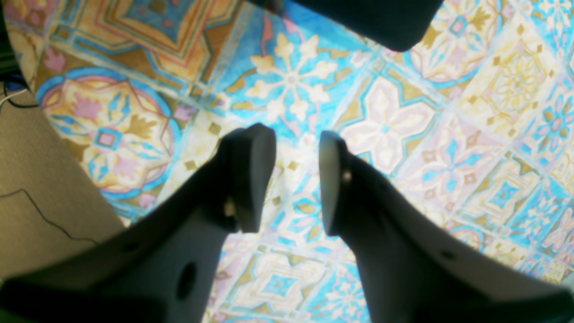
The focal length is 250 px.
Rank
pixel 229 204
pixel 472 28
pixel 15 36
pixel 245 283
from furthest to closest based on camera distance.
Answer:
1. pixel 245 283
2. pixel 472 28
3. pixel 15 36
4. pixel 229 204

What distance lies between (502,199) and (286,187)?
0.824 ft

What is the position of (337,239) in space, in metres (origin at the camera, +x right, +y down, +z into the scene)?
(0.049, 0.076, 0.239)

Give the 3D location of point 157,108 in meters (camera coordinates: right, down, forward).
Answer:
(-0.084, -0.035, 0.159)

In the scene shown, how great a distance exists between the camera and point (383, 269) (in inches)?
2.83

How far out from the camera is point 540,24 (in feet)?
0.651

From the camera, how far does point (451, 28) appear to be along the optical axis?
0.601 ft

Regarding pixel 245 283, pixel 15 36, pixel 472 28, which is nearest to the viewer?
pixel 15 36

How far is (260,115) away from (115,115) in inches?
3.63

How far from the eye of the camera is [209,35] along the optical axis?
149 millimetres

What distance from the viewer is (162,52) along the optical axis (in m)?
0.147

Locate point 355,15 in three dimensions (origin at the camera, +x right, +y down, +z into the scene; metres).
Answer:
(0.041, -0.087, 0.146)

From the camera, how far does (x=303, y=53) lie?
166 millimetres

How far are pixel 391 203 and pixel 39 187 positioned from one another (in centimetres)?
117.2

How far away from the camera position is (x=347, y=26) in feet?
0.496

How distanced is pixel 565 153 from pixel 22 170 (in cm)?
131.0

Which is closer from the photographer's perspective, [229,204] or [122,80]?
[229,204]

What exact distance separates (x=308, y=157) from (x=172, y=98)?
0.347 feet

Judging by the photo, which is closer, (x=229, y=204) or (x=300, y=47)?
(x=229, y=204)

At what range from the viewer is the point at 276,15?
154 mm

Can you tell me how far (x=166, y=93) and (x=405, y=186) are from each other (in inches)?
8.44

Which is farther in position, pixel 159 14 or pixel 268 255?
pixel 268 255

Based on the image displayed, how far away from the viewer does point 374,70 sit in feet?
0.599
